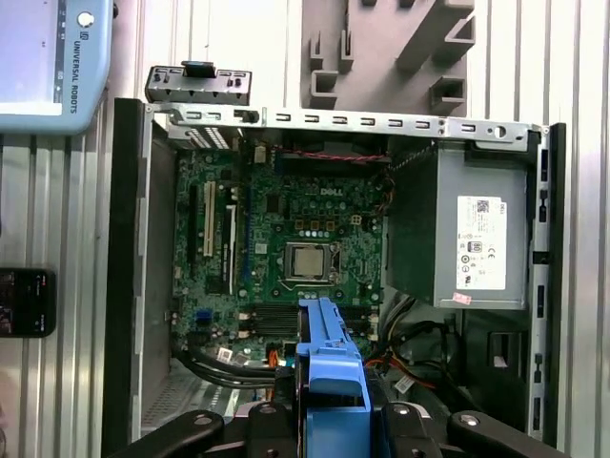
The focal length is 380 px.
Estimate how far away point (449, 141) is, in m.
0.312
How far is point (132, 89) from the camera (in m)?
0.454
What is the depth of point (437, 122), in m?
0.297
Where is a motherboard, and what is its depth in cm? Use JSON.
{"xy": [272, 236], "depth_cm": 44.3}
